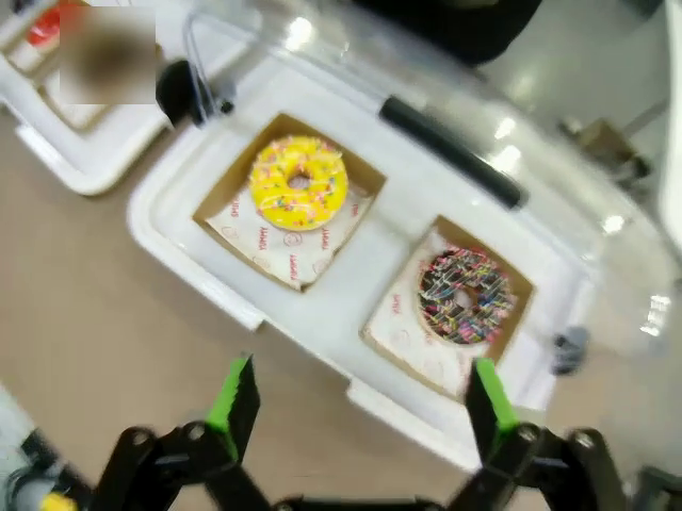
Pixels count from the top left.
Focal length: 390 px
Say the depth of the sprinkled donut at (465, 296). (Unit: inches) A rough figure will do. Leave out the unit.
14
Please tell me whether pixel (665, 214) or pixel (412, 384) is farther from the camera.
pixel (665, 214)
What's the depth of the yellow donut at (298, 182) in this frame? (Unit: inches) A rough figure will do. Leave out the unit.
15
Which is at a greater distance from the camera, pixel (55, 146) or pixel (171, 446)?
pixel (55, 146)
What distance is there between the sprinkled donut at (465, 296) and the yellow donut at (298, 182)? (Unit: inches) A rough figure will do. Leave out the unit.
8
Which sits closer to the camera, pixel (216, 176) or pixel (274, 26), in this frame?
pixel (274, 26)
